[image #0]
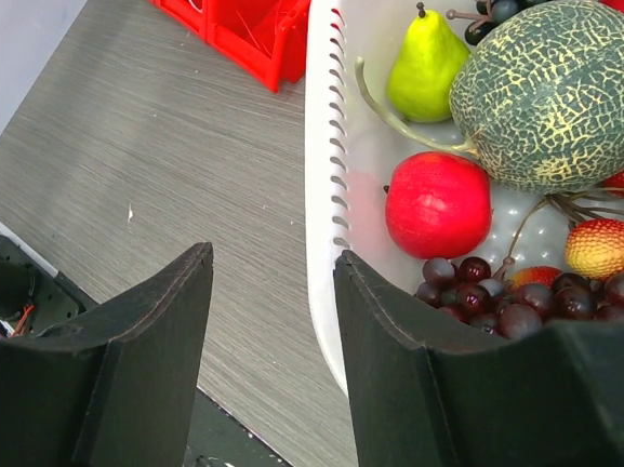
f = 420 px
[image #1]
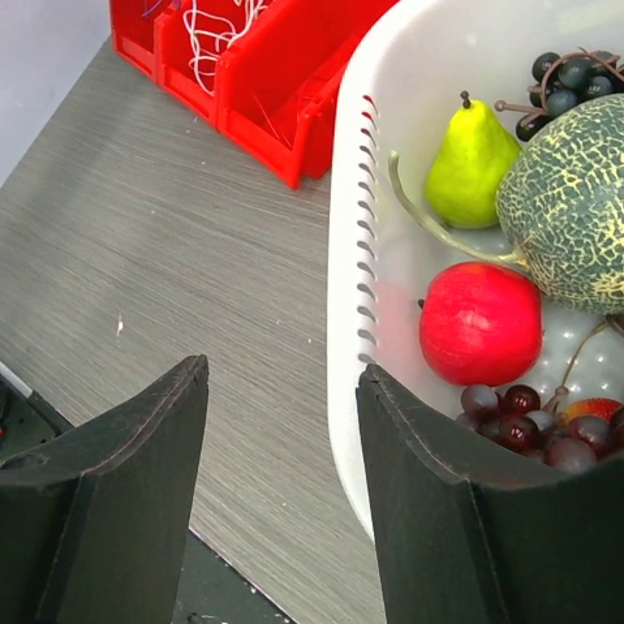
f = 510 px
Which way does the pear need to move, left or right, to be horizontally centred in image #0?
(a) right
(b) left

(b)

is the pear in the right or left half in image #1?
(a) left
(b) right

(b)

